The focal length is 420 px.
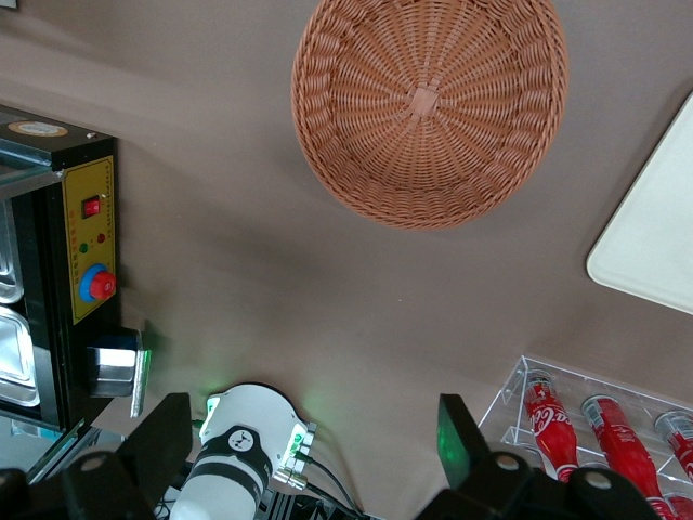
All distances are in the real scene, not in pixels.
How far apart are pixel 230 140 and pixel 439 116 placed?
0.27 m

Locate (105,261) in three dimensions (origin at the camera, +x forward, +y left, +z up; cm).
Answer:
(62.2, 36.3, 0.6)

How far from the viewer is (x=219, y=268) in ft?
2.12

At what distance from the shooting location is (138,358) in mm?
670

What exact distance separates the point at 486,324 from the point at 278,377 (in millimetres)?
358

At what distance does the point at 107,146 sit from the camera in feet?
1.84

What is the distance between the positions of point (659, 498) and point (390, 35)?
63.2 centimetres

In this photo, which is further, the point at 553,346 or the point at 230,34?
the point at 553,346

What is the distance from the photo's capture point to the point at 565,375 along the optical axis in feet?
2.10

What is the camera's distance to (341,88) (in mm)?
501

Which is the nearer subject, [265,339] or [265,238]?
[265,238]

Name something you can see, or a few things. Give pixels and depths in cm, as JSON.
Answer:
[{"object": "basket", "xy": [430, 103], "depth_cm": 49.5}, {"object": "black machine", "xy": [77, 239], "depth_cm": 54.9}]

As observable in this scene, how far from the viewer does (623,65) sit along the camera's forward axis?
0.46m

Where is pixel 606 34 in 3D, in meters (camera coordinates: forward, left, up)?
(0.448, -0.276, 0.248)

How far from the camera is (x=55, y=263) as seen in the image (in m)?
0.53

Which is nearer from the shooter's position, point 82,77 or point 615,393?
point 82,77

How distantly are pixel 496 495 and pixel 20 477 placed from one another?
0.367ft

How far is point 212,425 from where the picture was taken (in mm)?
679
